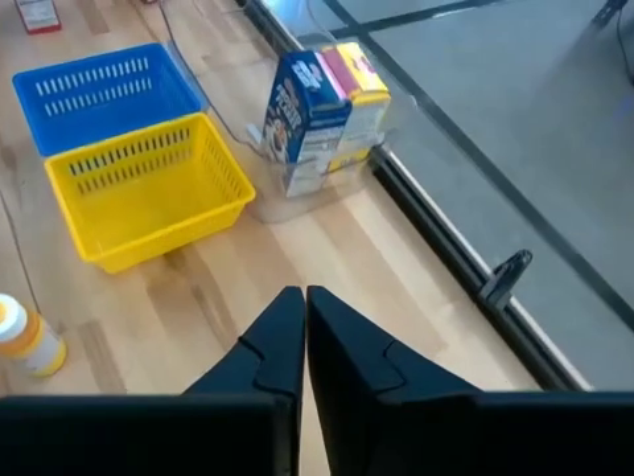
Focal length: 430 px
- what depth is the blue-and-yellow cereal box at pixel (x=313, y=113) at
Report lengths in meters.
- 0.344 m.
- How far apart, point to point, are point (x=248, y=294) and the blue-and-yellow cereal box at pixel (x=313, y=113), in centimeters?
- 16.7 cm.
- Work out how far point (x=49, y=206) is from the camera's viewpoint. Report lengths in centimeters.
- 38.4 cm.
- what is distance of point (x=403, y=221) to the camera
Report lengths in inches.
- 18.4 in.
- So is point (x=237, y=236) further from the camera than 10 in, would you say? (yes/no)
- Yes.
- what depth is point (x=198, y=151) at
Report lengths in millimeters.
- 429 mm.
